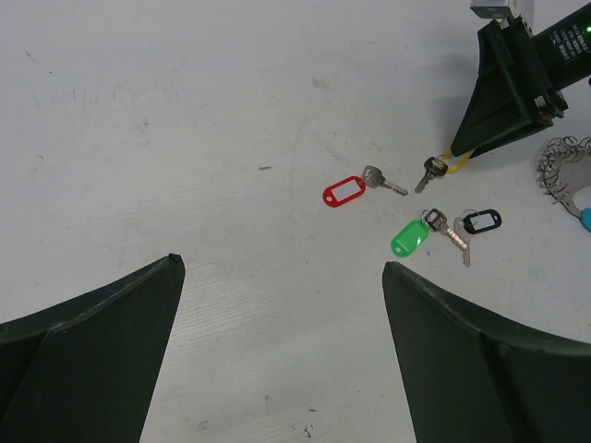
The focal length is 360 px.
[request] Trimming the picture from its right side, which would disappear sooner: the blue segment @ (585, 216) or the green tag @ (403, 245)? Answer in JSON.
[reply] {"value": "the blue segment"}
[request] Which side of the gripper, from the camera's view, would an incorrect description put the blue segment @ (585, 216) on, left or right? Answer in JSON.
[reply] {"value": "left"}
